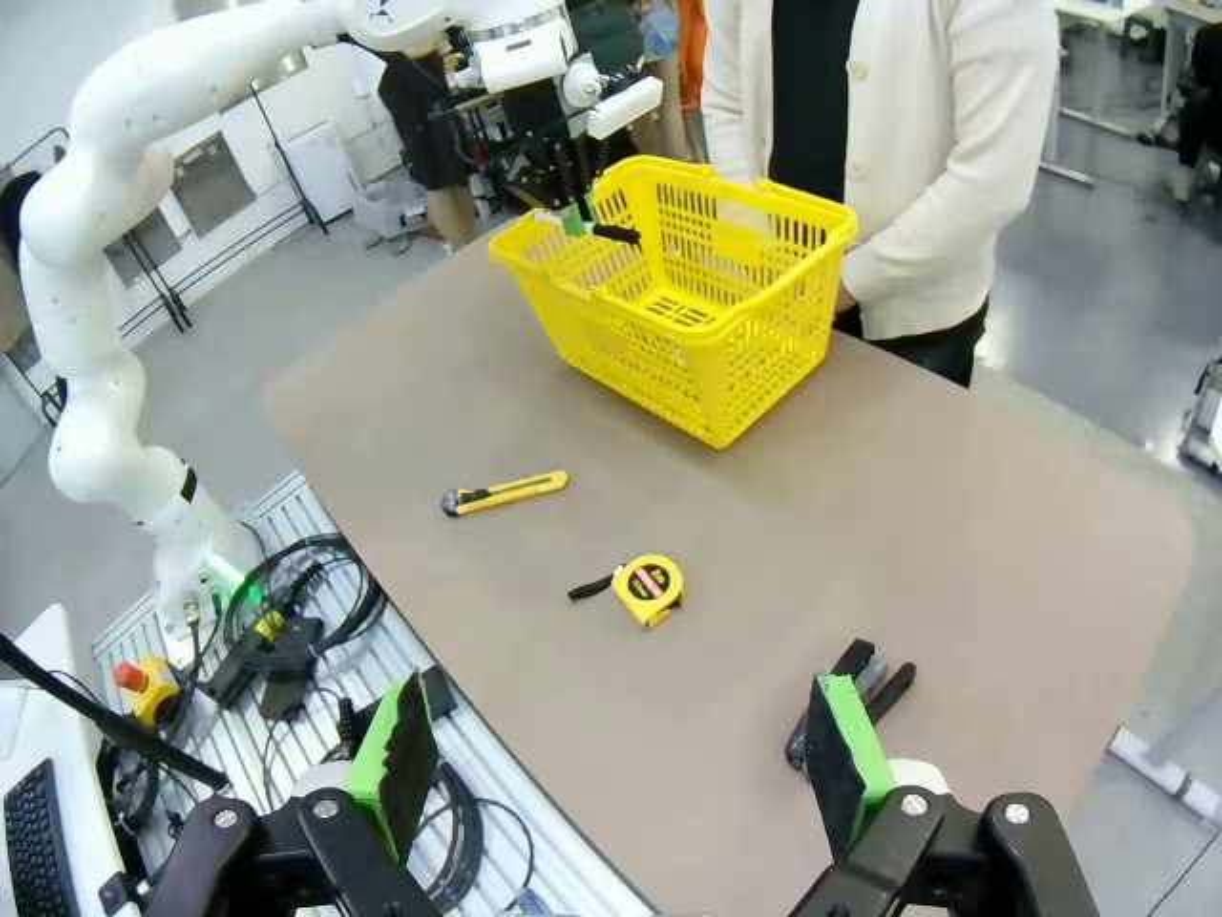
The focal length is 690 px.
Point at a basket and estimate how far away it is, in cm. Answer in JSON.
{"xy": [701, 358], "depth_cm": 59.2}
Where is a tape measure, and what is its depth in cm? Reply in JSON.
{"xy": [646, 583], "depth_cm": 61.7}
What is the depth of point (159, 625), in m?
0.936
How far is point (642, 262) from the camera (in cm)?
90.5
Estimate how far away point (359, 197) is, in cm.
351.8
